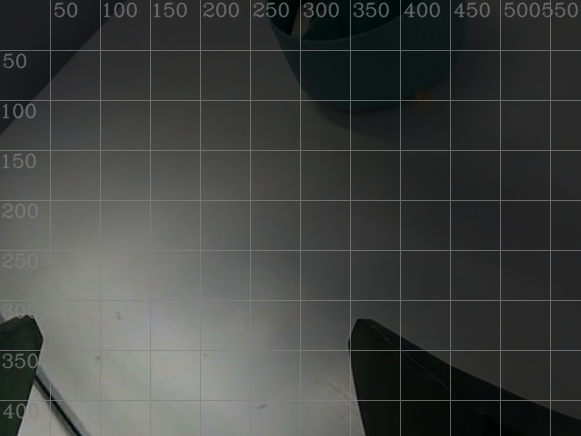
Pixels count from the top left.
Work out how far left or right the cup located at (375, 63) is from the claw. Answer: right: 4.9 inches
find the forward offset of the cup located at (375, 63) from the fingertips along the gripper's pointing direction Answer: 11.4 inches
